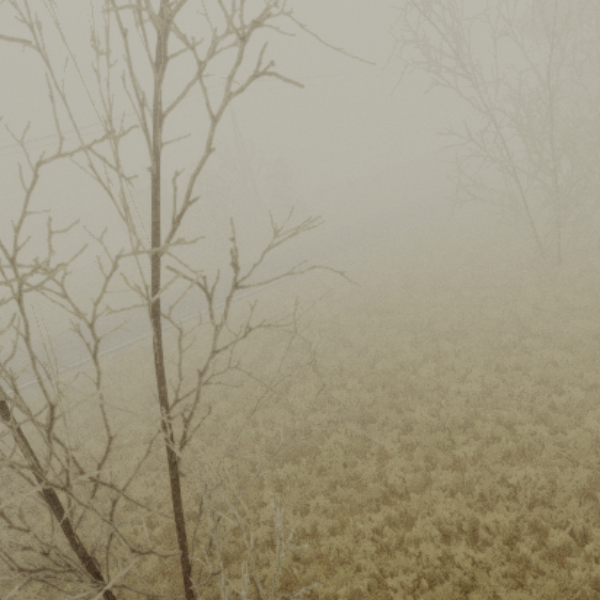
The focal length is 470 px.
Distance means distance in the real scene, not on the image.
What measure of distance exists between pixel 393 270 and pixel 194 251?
80.4ft

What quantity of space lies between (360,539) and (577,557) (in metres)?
3.47

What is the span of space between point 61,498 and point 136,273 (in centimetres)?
2912

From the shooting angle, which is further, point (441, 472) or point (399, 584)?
point (441, 472)

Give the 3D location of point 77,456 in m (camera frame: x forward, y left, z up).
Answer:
(13.60, 6.47, -4.61)

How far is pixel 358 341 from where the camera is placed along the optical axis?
50.7 ft

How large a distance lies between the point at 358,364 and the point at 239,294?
12465 millimetres

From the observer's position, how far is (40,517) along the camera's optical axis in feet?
37.5

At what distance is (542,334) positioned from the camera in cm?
1380

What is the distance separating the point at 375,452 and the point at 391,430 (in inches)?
35.9

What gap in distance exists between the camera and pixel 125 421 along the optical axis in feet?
48.9

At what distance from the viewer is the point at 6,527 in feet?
15.2

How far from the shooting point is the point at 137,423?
14080 millimetres

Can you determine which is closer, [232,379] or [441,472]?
[441,472]

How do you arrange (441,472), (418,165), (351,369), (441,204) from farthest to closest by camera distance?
(418,165) > (441,204) > (351,369) > (441,472)

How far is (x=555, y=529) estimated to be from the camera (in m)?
7.71

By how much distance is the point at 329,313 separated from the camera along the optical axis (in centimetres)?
1950

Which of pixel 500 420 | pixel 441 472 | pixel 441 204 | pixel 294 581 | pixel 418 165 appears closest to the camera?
pixel 294 581

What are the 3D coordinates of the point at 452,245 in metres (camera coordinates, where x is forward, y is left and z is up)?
(23.68, -7.78, 2.72)

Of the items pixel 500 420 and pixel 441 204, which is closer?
pixel 500 420

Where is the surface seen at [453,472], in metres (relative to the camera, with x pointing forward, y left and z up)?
(9.05, -3.10, -3.48)
